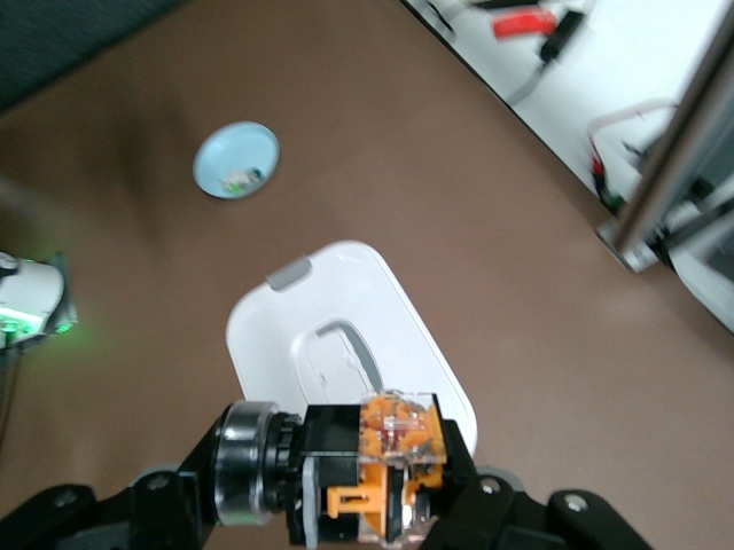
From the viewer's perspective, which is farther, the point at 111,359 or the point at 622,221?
the point at 111,359

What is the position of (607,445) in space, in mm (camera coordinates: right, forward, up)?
(310, 575, -220)

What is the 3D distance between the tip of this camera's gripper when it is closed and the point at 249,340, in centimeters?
44.9

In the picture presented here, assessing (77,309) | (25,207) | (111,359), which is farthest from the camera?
(25,207)

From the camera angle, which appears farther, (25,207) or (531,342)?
(25,207)

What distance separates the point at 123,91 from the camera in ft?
3.760

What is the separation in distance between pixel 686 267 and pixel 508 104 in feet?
1.375

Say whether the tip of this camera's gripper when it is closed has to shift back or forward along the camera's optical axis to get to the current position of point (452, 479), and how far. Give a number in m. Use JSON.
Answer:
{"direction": "back", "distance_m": 0.045}

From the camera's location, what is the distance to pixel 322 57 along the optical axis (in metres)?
1.010

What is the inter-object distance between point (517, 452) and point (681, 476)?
0.194 meters

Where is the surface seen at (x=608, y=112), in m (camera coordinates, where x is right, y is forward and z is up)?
(0.421, 0.777, 0.290)

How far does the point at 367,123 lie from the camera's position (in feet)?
2.943

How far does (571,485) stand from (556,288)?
0.274 meters

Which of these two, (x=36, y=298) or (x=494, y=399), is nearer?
(x=494, y=399)

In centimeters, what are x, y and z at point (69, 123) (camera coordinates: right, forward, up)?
(-78.3, 114.5, 40.2)

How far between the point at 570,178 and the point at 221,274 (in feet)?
2.107

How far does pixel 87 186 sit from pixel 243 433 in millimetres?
1125

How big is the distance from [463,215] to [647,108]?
0.372 m

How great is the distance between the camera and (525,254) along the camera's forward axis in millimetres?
706

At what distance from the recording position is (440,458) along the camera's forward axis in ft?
0.397

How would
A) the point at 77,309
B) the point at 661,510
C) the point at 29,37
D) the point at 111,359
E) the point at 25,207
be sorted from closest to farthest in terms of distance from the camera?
the point at 661,510
the point at 111,359
the point at 77,309
the point at 25,207
the point at 29,37

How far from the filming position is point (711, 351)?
1.937 ft

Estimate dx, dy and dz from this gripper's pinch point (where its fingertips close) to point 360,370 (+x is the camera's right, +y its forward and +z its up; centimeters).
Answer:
(0.0, 37.1, -5.3)

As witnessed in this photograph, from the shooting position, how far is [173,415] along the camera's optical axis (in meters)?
0.740

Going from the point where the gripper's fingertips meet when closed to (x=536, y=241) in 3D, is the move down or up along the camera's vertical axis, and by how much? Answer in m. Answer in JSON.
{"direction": "up", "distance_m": 0.118}

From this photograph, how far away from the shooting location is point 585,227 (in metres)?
0.702

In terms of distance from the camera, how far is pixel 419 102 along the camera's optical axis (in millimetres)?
888
